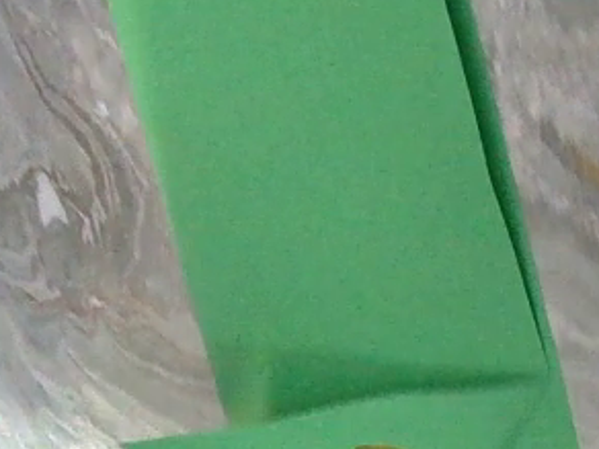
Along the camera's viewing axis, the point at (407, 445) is 6 inches out.
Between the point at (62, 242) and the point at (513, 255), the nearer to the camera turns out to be the point at (513, 255).
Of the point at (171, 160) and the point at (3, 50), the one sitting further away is the point at (3, 50).
